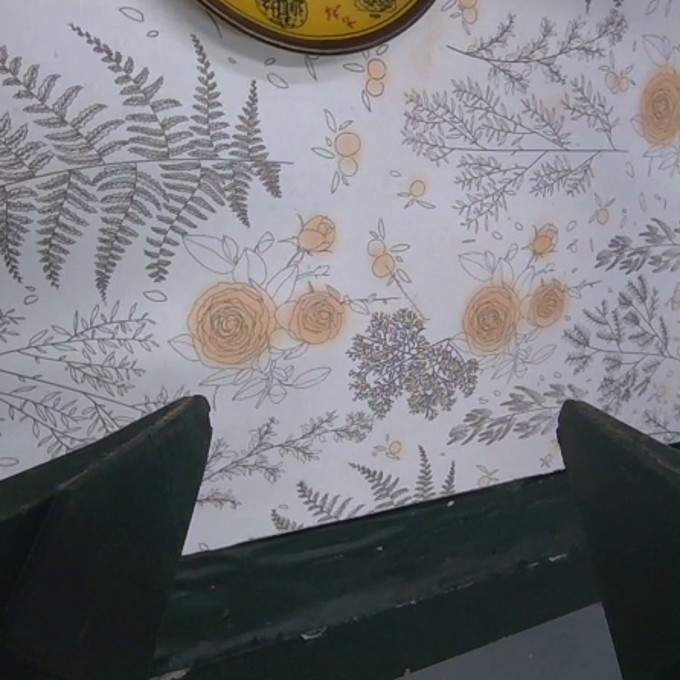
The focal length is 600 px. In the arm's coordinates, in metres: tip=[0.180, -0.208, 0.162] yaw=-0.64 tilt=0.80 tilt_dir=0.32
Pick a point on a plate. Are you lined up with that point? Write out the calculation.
Plate: pixel (311, 11)
Going straight down, the gripper lands at: (225, 314)
Offset right in the picture ≈ 0.040 m
Offset up in the picture ≈ 0.127 m
Picture right, in the arm's axes = (cos(yaw), sin(yaw)) = (cos(-0.64), sin(-0.64)) = (0.802, -0.597)
Picture up, in the arm's axes = (-sin(yaw), cos(yaw)) = (0.597, 0.802)
Move = offset right × picture right + offset up × picture up = 0.040 × (0.802, -0.597) + 0.127 × (0.597, 0.802) = (0.108, 0.078) m
Target = tip + move = (0.180, -0.208) + (0.108, 0.078) = (0.288, -0.130) m
Length of the move = √(0.108² + 0.078²) = 0.133 m
Lined up (within 0.02 m)? 0.133 ≥ 0.02, so no
